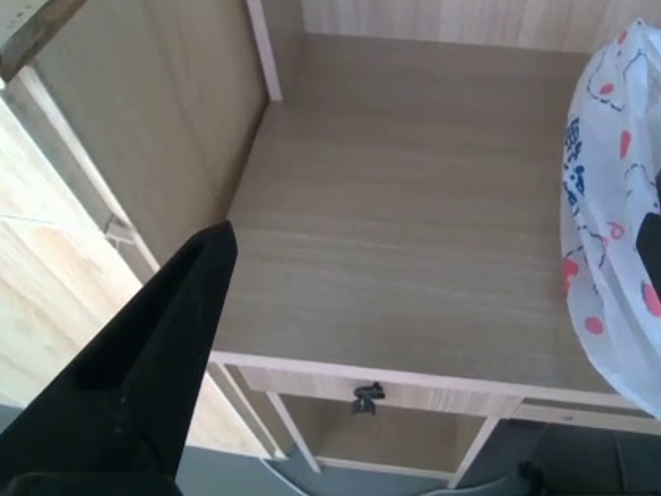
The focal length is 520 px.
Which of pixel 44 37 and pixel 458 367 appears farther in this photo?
pixel 458 367

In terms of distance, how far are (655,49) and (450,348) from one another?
0.29 metres

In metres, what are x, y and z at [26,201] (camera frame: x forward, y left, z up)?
(0.386, 0.208, 0.032)

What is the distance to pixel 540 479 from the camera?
97.7cm

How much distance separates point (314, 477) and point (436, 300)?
0.70 metres

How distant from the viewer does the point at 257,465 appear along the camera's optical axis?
1.05 meters

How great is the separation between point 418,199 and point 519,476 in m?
0.72

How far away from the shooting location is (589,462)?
98.5 centimetres

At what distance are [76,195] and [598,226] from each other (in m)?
0.39

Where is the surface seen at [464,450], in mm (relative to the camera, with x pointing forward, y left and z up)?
(779, -203, -309)

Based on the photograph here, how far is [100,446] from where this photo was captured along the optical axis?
0.08m

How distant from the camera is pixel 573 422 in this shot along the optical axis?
516 millimetres

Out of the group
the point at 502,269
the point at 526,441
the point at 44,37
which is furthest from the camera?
the point at 526,441

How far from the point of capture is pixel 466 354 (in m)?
0.43

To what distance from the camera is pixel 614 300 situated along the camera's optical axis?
0.39 meters

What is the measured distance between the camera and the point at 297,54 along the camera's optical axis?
664mm

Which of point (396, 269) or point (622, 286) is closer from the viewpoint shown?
point (622, 286)

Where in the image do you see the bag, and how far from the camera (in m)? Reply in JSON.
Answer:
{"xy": [616, 280], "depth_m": 0.392}
